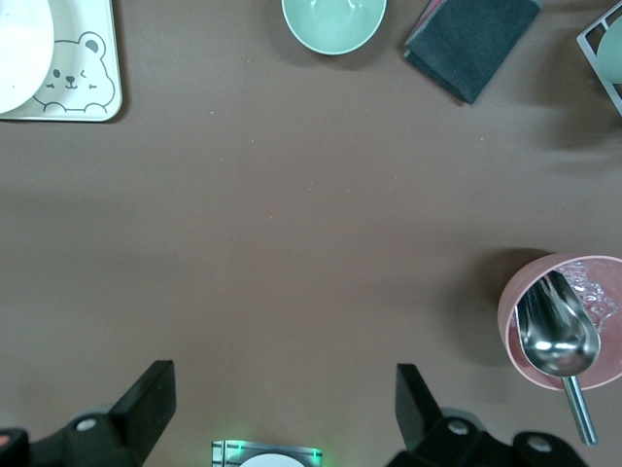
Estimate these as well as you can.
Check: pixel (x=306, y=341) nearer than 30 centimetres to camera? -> No
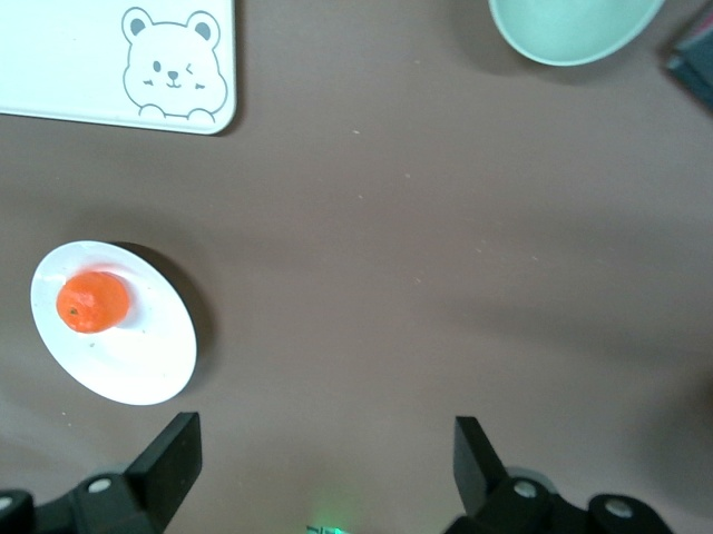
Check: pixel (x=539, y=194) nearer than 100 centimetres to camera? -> Yes
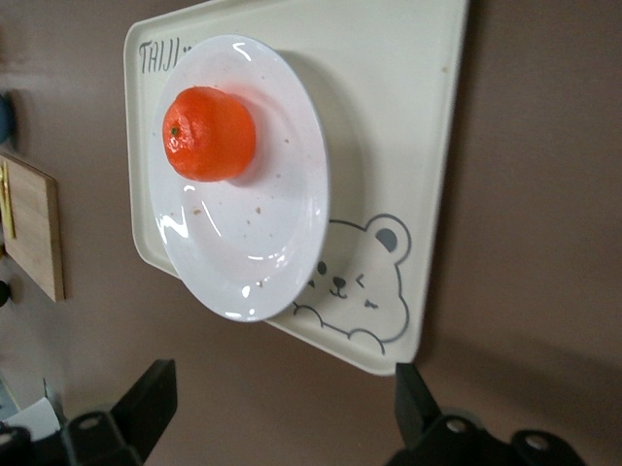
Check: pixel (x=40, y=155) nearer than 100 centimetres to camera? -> Yes
